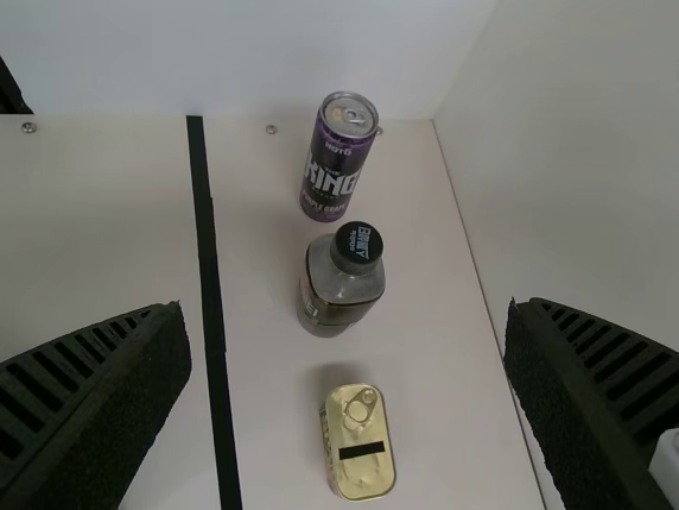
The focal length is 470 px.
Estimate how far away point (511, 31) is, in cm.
48.2
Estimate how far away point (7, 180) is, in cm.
46.9
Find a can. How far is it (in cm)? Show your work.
Location: (347, 118)
Endpoints: (310, 148), (362, 165)
Apparent span = √((362 − 310)² + (165 − 148)²) = 55 px
True span ≈ 5.2 cm
Depth = focal length × true span ÷ apparent span = 470 × 5.2 ÷ 55 = 44.4 cm
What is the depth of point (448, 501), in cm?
46.7
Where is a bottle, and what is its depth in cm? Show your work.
Location: (344, 274)
Endpoints: (302, 276), (385, 282)
Apparent span = √((385 − 302)² + (282 − 276)²) = 83 px
True span ≈ 7.1 cm
Depth = focal length × true span ÷ apparent span = 470 × 7.1 ÷ 83 = 40.2 cm
